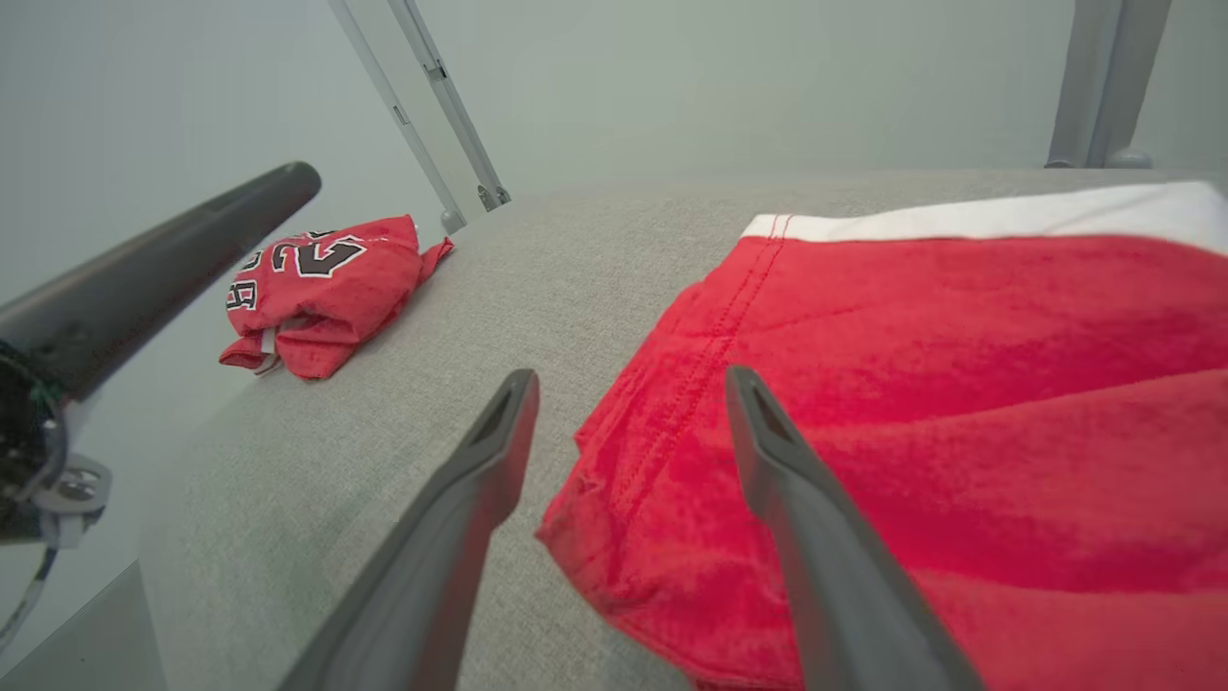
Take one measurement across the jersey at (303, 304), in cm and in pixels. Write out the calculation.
Real size ≈ 18.9 cm
Opposite edges: (235, 366), (404, 215)
Apparent size = √((404 - 235)² + (366 - 215)²) = 227 px
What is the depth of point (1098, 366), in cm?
10.7
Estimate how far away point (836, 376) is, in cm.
13.0
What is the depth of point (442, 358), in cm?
30.3
